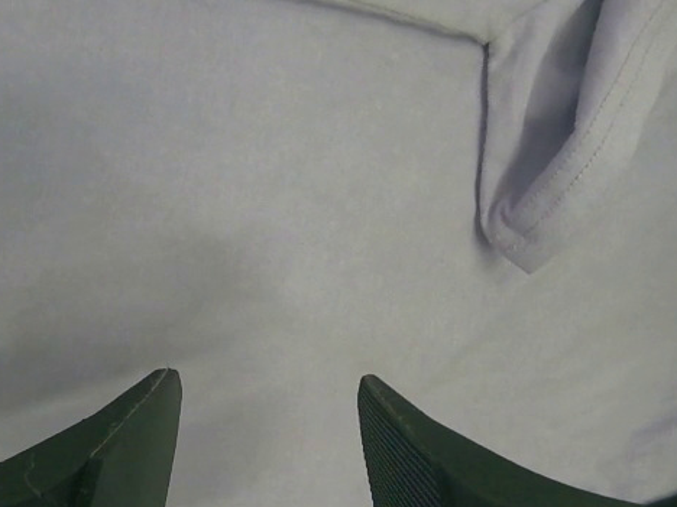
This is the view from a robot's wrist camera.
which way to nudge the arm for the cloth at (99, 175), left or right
left

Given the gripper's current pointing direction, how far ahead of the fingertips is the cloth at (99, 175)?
0.055 m

